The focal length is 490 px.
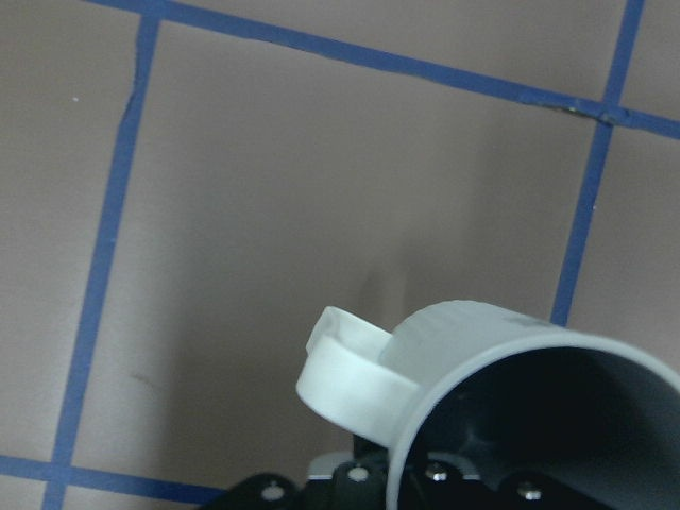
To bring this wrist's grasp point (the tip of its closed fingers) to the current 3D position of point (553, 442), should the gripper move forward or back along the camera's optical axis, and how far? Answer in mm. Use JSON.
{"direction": "forward", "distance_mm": 21}

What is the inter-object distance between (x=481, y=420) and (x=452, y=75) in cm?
17.2

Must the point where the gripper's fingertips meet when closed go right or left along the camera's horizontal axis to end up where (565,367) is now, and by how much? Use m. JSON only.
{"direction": "right", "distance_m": 0.071}

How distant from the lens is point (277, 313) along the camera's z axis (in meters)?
0.26

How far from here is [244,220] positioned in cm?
25.3

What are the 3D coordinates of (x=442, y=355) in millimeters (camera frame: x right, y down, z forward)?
(30, 30, 149)

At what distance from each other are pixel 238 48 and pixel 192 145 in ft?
0.18

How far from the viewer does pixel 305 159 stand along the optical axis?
10.01 inches

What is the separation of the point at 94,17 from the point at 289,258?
153mm

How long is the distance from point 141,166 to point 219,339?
0.10m

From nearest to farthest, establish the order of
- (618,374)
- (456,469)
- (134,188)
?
(456,469)
(618,374)
(134,188)

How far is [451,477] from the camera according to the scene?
0.11 m

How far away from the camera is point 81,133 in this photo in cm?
24.4

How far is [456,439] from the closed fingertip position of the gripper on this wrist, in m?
0.07

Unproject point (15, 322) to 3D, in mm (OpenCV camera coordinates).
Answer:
(-164, 33, 246)

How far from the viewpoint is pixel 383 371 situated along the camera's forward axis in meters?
0.13

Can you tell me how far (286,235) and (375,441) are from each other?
142 mm

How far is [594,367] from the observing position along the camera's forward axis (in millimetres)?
178

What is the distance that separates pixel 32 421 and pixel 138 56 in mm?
191

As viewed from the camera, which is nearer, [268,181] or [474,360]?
[474,360]

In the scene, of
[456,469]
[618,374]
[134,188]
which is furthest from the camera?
[134,188]

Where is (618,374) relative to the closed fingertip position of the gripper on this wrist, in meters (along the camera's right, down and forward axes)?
(0.084, -0.016, 0.012)

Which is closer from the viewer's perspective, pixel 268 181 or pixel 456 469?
pixel 456 469

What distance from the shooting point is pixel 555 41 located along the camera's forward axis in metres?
0.26

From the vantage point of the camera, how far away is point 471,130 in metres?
0.26

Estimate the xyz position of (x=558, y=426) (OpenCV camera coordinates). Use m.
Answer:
(0.079, 0.062, 0.181)
